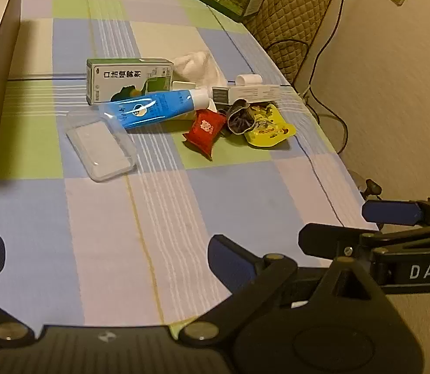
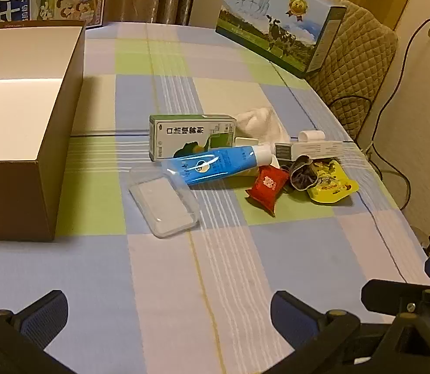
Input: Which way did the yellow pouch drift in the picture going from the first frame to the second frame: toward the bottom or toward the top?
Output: toward the bottom
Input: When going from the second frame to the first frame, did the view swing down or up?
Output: down
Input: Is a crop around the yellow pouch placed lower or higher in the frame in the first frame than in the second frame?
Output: higher
